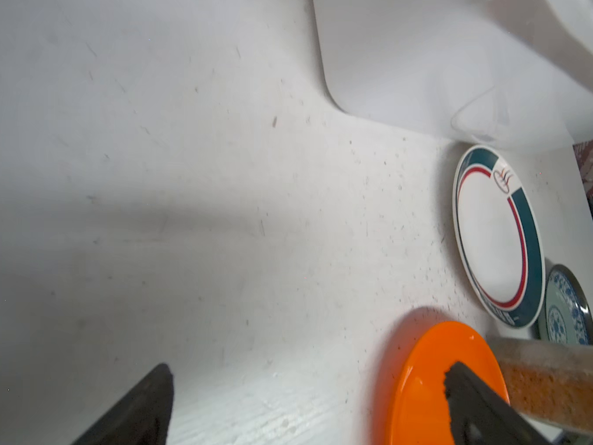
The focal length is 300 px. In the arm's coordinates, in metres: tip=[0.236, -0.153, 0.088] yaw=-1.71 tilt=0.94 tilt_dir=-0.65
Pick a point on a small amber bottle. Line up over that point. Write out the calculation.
Small amber bottle: at (574, 386)
Going straight down, the gripper lands at: (226, 354)
Offset right in the picture ≈ 0.243 m
Offset up in the picture ≈ -0.033 m
Picture right, in the arm's axes = (cos(yaw), sin(yaw)) = (cos(-1.71), sin(-1.71)) = (-0.139, -0.990)
Picture up, in the arm's axes = (-sin(yaw), cos(yaw)) = (0.990, -0.139)
Move = offset right · picture right + offset up · picture up = 0.243 · (-0.139, -0.990) + (-0.033) · (0.990, -0.139) = (-0.066, -0.236) m
Goal = tip + move = (0.236, -0.153) + (-0.066, -0.236) = (0.170, -0.389) m
Distance to move = √((-0.066)² + (-0.236)²) = 0.245 m
Already lined up (within 0.02 m)? 0.245 ≥ 0.02, so no
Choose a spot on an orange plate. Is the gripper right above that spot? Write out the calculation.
Orange plate: at (419, 439)
Going straight down, the gripper lands at: (226, 354)
Offset right in the picture ≈ 0.142 m
Offset up in the picture ≈ -0.061 m
Picture right, in the arm's axes = (cos(yaw), sin(yaw)) = (cos(-1.71), sin(-1.71)) = (-0.139, -0.990)
Picture up, in the arm's axes = (-sin(yaw), cos(yaw)) = (0.990, -0.139)
Move = offset right · picture right + offset up · picture up = 0.142 · (-0.139, -0.990) + (-0.061) · (0.990, -0.139) = (-0.080, -0.132) m
Goal = tip + move = (0.236, -0.153) + (-0.080, -0.132) = (0.156, -0.285) m
Distance to move = √((-0.080)² + (-0.132)²) = 0.154 m
Lined up (within 0.02 m)? 0.154 ≥ 0.02, so no
